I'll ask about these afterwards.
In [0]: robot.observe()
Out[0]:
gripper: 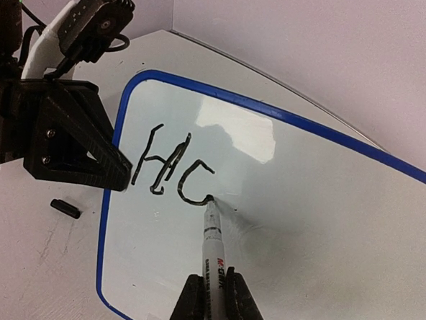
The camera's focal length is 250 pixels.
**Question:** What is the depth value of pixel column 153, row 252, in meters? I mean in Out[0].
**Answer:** 0.165

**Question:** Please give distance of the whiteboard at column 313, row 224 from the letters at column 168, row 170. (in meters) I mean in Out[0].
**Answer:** 0.091

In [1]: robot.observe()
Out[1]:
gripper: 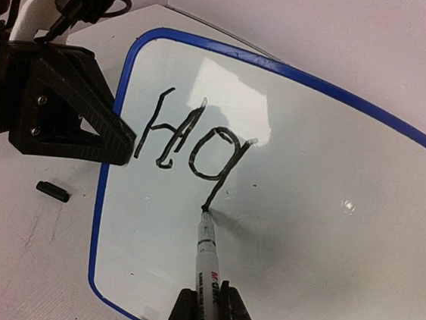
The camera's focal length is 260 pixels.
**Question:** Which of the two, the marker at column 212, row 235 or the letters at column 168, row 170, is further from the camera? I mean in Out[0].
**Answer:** letters

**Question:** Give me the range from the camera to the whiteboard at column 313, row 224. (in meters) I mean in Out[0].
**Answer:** 0.130

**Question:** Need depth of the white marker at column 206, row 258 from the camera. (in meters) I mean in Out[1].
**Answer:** 0.106

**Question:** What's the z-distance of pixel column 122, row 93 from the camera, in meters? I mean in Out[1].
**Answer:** 0.140

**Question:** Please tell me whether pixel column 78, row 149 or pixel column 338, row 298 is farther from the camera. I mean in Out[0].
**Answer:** pixel column 78, row 149

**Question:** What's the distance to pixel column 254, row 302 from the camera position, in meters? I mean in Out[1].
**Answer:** 0.150

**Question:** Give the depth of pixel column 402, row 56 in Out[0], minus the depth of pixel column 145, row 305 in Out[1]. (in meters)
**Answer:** 0.152

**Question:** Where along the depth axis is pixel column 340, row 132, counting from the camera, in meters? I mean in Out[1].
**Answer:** 0.116

